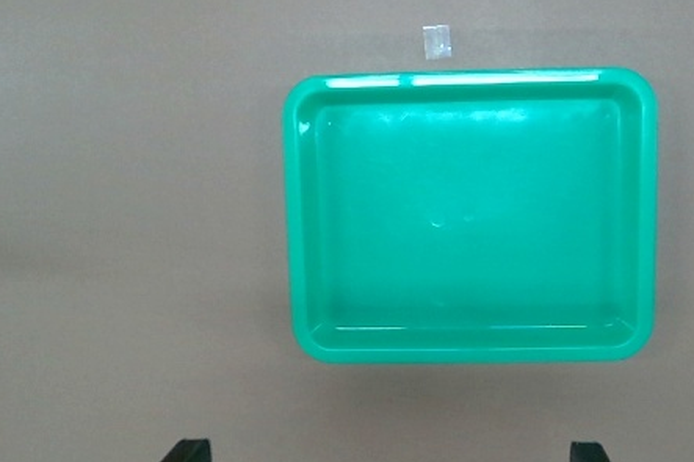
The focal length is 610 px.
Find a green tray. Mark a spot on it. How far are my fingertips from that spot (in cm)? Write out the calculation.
Where the fingertips would meet: at (392, 455), depth ≈ 16.4 cm
Green tray: at (473, 207), depth ≈ 57.5 cm
Ahead = object depth - fingertip depth = 57.5 - 16.4 = 41.1 cm
Right of the fingertips ≈ 5.1 cm
Down from the fingertips ≈ -8.0 cm
Straight-line distance = √(ahead² + right² + down²) = √(41.1² + 5.1² + (-8.0)²) = 42.2 cm
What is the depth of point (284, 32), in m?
0.563
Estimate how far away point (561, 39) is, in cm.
55.5
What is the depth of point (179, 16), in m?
0.565
